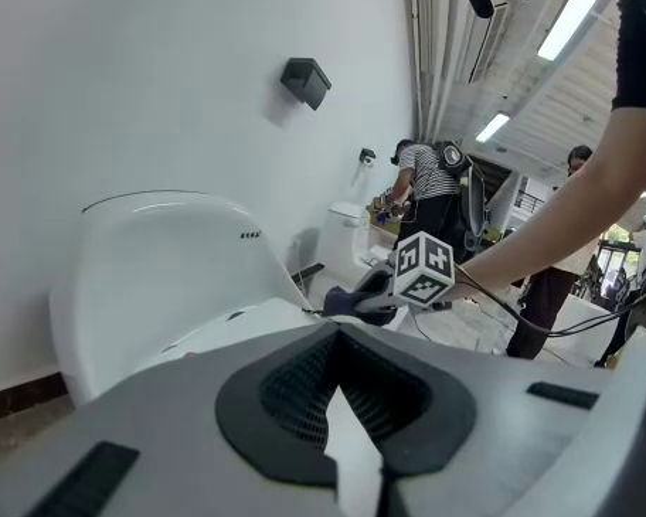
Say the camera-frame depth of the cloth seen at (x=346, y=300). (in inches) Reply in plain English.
Close to 16.5 in.
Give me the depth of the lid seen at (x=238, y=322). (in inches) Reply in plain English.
Looks like 13.2 in.
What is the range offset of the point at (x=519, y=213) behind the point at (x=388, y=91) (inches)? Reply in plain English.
About 72.3 in.
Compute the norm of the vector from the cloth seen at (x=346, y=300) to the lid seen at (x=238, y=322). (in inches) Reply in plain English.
The distance is about 7.8 in.
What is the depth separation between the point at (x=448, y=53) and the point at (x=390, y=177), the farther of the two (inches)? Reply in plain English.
The point at (x=390, y=177) is 63.7 in farther back.
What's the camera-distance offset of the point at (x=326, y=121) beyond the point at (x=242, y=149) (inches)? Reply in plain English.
Roughly 12.4 in.
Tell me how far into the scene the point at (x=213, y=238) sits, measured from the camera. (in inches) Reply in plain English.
13.2 in from the camera.
